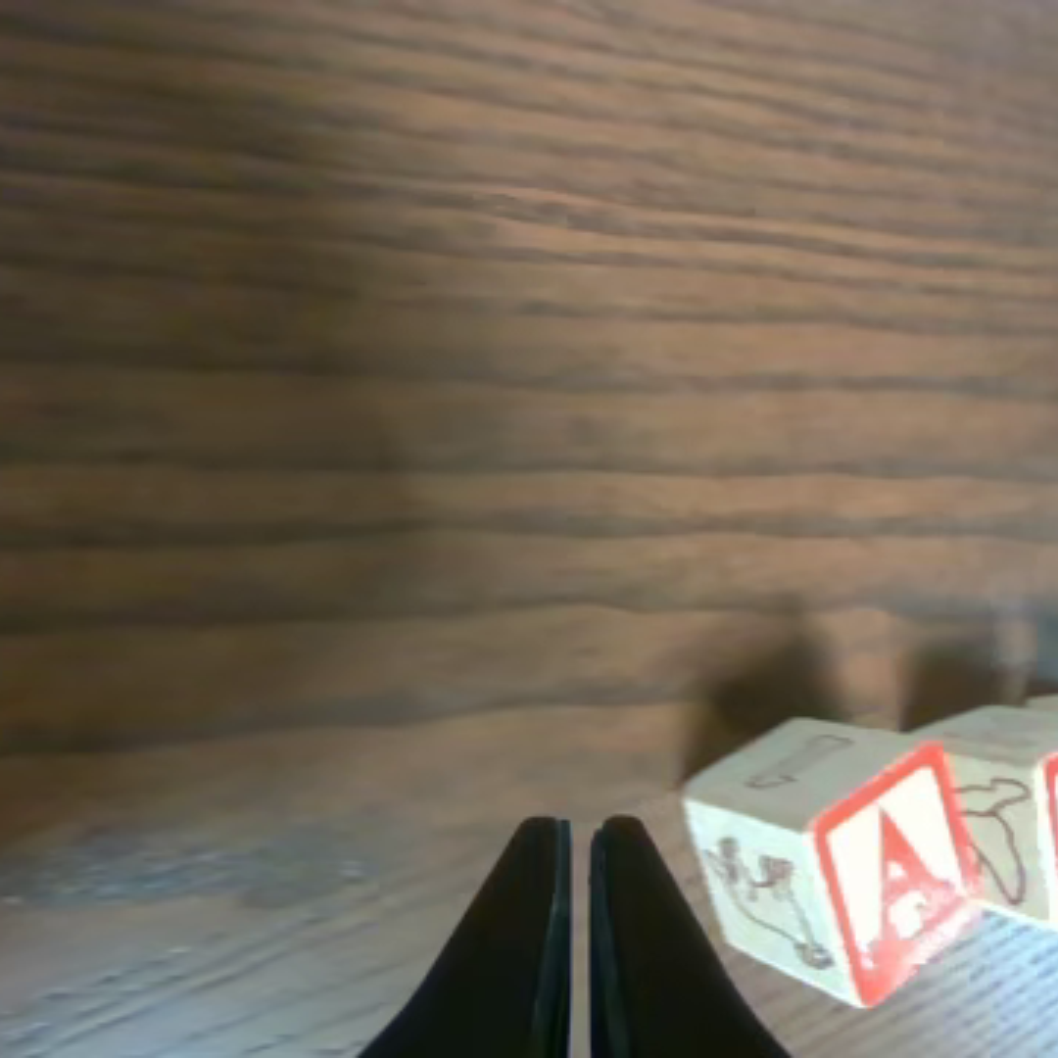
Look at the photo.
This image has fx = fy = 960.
Prompt: With the gripper at the image centre, which of its sides is more likely to bump the block at (833,847), left or right?
Response: right

Prompt: Turning the picture a quarter turn counterclockwise, is the block at (833,847) then below or above the cube at (1047,765)?
Response: below

